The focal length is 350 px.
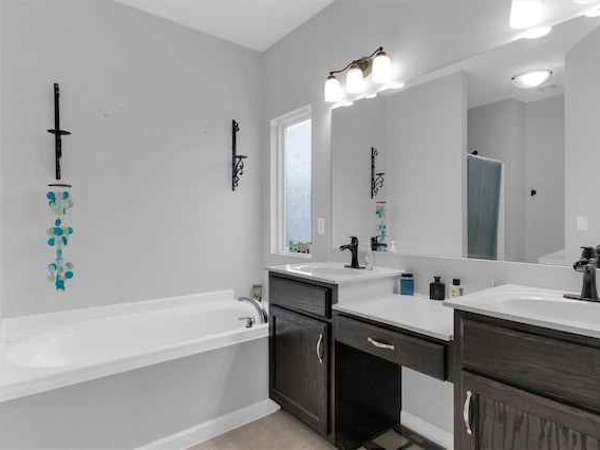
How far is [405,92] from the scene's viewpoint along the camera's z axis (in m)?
1.96

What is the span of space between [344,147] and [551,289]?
4.62ft

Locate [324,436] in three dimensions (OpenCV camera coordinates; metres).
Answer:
(0.13, 1.10, 1.80)

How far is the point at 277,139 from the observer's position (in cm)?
300

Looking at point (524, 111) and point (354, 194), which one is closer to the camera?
point (524, 111)

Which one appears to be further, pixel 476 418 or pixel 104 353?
pixel 104 353

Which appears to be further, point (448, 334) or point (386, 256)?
point (386, 256)

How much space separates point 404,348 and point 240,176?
6.65 feet

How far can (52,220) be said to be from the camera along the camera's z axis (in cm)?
210

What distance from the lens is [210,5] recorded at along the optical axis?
2.38m

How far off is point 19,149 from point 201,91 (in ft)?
4.23

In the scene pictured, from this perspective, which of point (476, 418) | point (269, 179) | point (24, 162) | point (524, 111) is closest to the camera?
point (476, 418)

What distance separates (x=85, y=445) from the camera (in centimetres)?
162

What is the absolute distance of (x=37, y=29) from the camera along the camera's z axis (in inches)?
80.7

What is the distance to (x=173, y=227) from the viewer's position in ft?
8.53

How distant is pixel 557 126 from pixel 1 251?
9.38 feet

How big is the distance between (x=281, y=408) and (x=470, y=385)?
137cm

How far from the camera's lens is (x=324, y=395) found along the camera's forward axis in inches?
70.1

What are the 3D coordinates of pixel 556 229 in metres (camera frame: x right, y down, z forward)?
(1.04, 0.02, 1.43)

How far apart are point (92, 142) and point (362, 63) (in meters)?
1.81

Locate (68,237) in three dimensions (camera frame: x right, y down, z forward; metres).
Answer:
(-1.47, 0.08, 2.16)

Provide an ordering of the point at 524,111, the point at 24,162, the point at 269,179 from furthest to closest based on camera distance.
1. the point at 269,179
2. the point at 24,162
3. the point at 524,111

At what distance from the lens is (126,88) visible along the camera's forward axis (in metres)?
2.38
